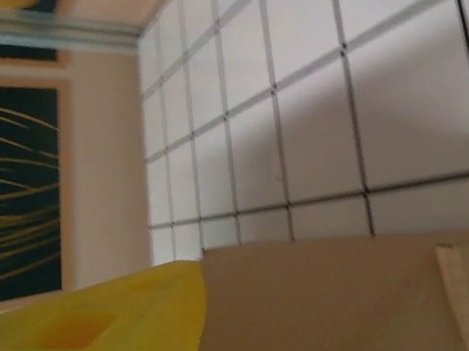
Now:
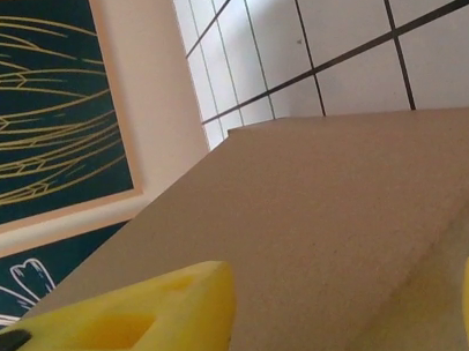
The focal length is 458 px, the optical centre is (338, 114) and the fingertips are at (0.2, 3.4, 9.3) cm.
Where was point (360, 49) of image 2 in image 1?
[334, 197]
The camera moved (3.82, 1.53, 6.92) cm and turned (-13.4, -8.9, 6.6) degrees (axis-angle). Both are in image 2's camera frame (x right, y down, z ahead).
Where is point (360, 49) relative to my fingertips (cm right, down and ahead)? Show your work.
In image 1: (334, 197)
Lens distortion: small
Without the rotation = (334, 197) rotated by (13.4, 8.9, -6.6) degrees = (409, 85)
Disparity in x = 409 − 360 = 49 px
Pixels from centre = 409 − 338 = 71 px
Depth = (focal length × move right − pixels from centre × move ahead) ÷ disparity = (458 × 3.82 − 71 × 6.92) ÷ 49 = (1749.56 − 491.32) ÷ 49 = 1258.24 ÷ 49 = 25.7 cm
Right of the camera = (x − centre x) × depth ÷ focal length = (360 − 338) × 25.7 ÷ 458 = 1.2 cm
Down from the camera = (y − centre y) × depth ÷ focal length = (49 − 114) × 25.7 ÷ 458 = -3.6 cm
From the fingertips = (right, down, depth) − fingertips = (1.2, -3.6, 25.7) − (0.2, 3.4, 9.3) = (1.0, -7.0, 16.4) cm
Would closing now pinch that exact spot? no
